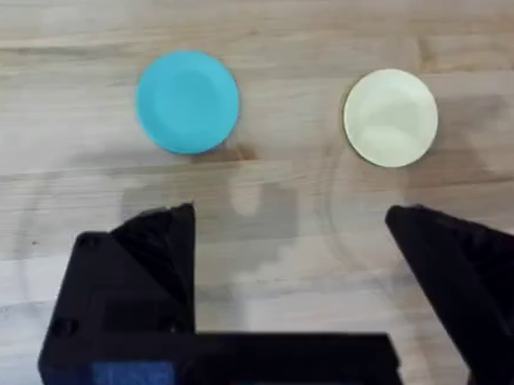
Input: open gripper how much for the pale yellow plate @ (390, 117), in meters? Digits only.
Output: 0.117
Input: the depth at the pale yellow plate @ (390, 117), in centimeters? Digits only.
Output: 50.0
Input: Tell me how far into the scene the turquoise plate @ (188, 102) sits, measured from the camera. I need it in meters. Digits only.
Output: 0.474
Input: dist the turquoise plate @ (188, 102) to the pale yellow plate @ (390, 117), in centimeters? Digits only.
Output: 23.9
